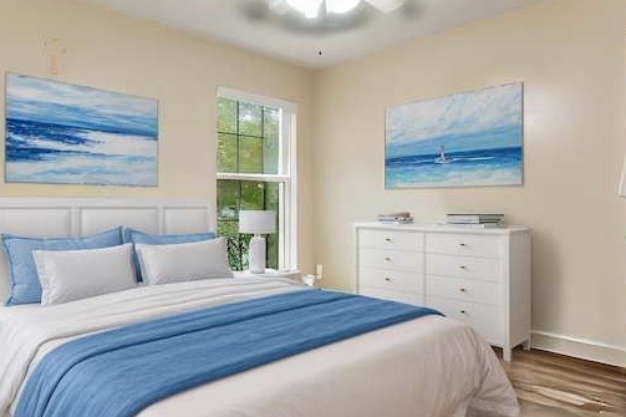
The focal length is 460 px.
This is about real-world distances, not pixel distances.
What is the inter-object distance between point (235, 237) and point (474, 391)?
9.12ft

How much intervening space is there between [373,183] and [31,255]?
119 inches

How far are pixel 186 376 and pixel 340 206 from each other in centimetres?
359

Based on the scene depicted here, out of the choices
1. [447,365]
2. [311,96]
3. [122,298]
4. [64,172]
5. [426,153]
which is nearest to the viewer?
[447,365]

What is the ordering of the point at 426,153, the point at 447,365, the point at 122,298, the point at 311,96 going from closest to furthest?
the point at 447,365 < the point at 122,298 < the point at 426,153 < the point at 311,96

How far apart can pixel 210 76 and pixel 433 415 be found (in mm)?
3388

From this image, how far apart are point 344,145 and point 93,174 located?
2.51m

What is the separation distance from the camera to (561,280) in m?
3.49

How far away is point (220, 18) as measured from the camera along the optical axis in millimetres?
3711

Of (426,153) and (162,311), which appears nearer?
(162,311)

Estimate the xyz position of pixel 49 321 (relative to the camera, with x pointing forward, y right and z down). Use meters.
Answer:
(2.16, -1.24, 0.53)

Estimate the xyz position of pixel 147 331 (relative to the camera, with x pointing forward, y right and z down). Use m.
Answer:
(1.97, -0.71, 0.53)

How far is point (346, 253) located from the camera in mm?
4930

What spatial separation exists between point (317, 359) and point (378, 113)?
3.29 m

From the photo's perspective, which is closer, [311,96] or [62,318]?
[62,318]

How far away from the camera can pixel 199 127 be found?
13.6ft

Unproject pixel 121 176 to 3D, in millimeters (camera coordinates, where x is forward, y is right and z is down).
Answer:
(3595, -1494, -252)

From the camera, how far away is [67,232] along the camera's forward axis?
323 cm

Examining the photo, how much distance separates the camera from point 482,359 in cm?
227

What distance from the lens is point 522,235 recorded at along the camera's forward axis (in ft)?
11.4

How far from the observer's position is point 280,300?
2.62 metres

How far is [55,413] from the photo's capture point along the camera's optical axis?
5.09 feet

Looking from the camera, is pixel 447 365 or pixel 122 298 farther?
pixel 122 298
